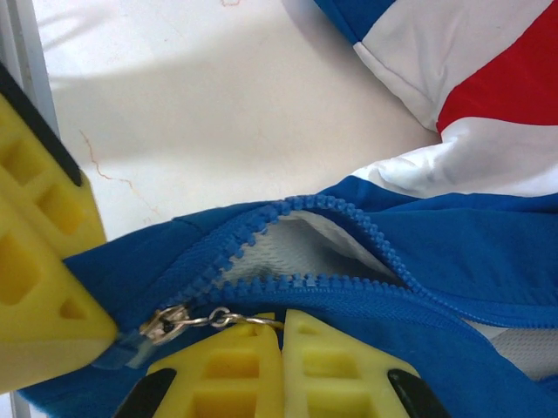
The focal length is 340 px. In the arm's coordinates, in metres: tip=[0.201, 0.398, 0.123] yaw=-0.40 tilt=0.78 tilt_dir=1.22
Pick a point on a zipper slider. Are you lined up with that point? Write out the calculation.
Zipper slider: pixel (163, 323)
Going straight down, the gripper lands at: (290, 324)
Offset right in the picture ~ -0.028 m
Offset up in the picture ~ 0.001 m
Picture right, in the arm's axes = (cos(yaw), sin(yaw)) = (cos(-0.40), sin(-0.40)) = (0.921, -0.389)
Picture up, in the arm's axes = (-sin(yaw), cos(yaw)) = (0.389, 0.921)
Move = offset right * picture right + offset up * picture up = -0.028 * (0.921, -0.389) + 0.001 * (0.389, 0.921) = (-0.025, 0.012) m
Goal = tip + move = (0.201, 0.398) + (-0.025, 0.012) = (0.176, 0.410) m
Distance to move = sqrt((-0.025)**2 + 0.012**2) = 0.028 m
Lined up (within 0.02 m)? 0.028 >= 0.02, so no
